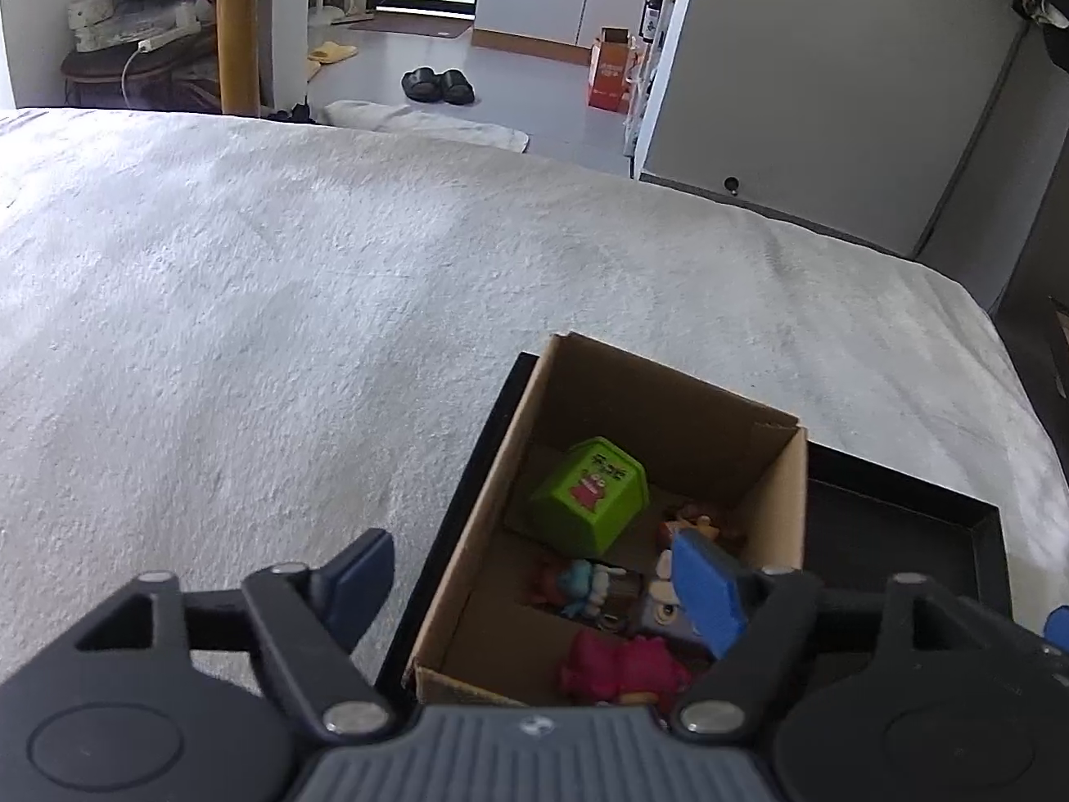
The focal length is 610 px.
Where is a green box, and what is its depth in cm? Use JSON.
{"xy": [594, 493], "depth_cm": 31.6}
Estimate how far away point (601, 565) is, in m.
0.328
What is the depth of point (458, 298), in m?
0.512
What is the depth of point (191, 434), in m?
0.364
